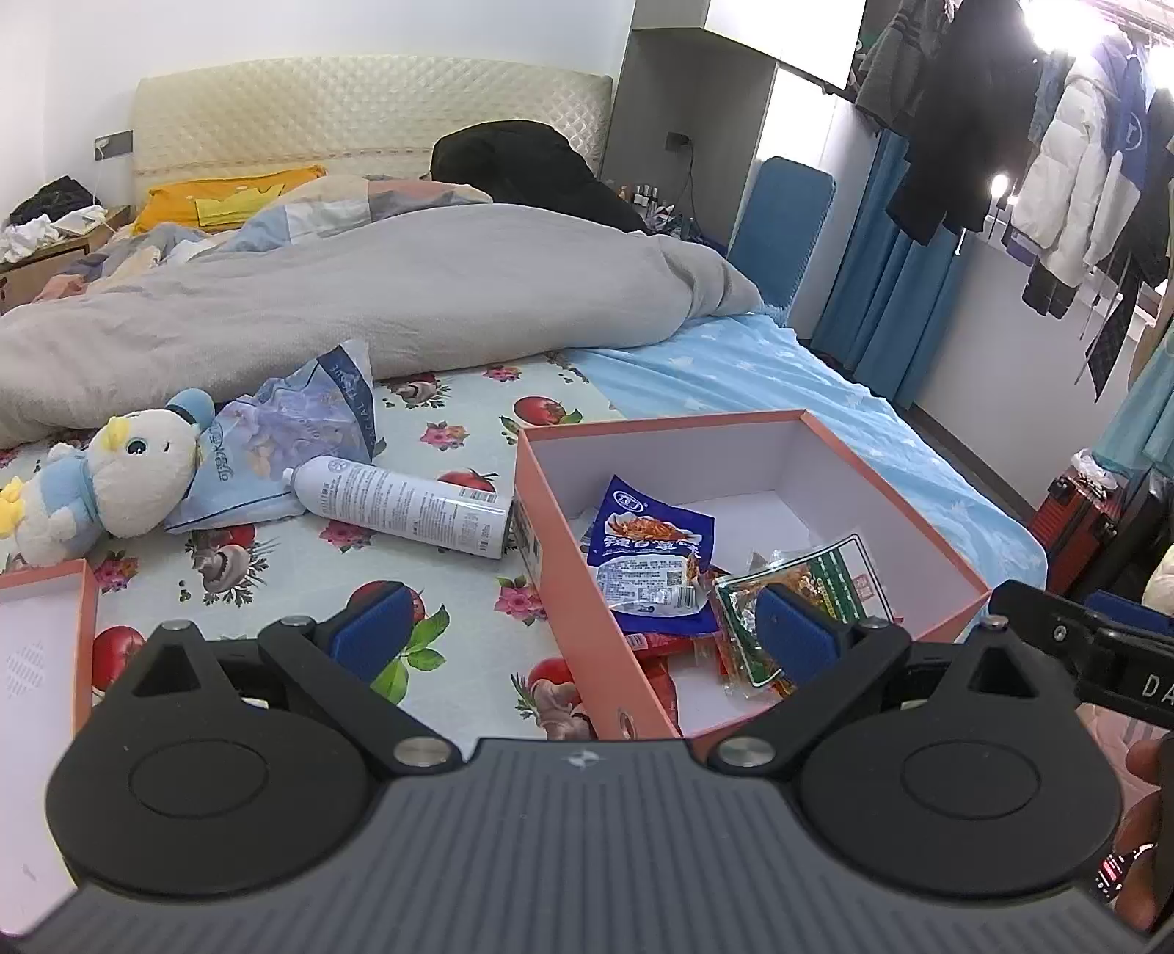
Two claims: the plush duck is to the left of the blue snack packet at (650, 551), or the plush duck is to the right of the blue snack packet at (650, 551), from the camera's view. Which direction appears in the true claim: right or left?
left
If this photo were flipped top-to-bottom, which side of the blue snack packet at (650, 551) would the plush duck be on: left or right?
left
